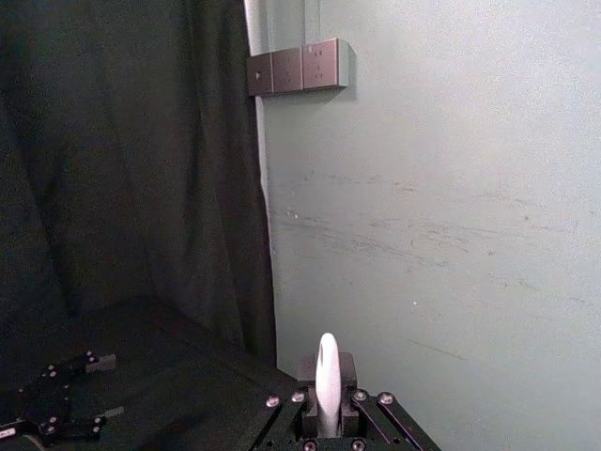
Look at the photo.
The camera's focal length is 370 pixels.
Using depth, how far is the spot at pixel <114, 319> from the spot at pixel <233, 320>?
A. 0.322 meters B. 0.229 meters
A
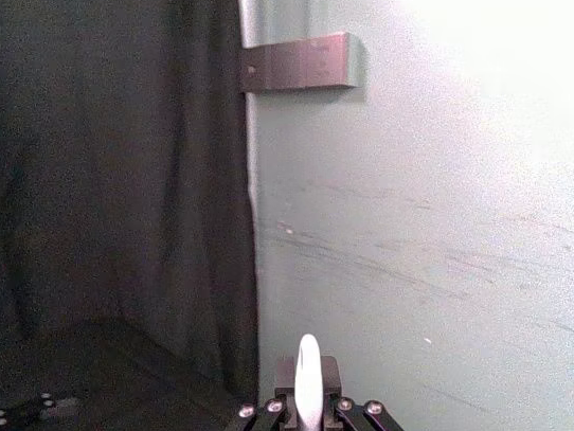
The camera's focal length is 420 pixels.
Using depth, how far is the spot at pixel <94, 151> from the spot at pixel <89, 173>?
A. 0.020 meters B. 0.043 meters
B
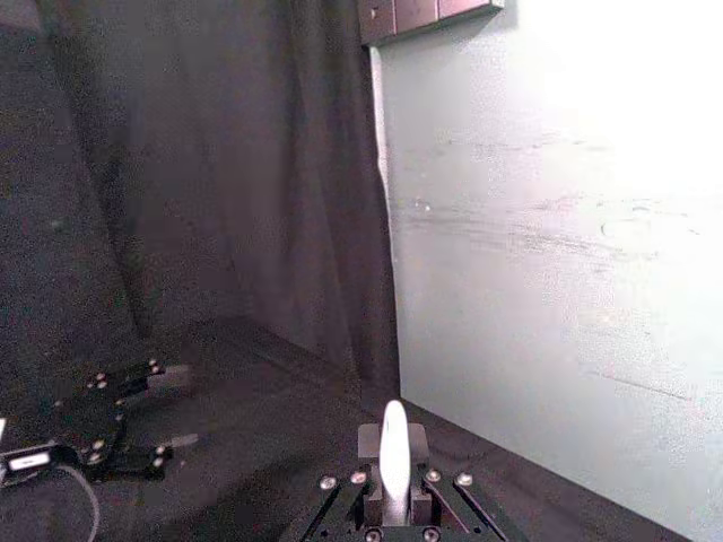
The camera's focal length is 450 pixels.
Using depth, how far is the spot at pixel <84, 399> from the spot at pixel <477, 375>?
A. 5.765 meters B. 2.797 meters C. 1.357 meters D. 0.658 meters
D
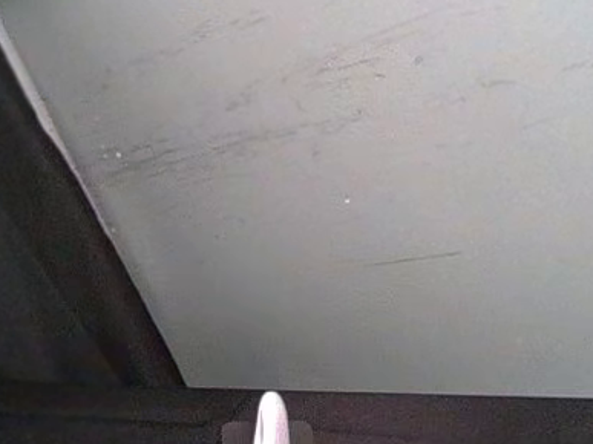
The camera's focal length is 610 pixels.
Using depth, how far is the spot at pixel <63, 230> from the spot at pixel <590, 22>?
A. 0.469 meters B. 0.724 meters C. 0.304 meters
B
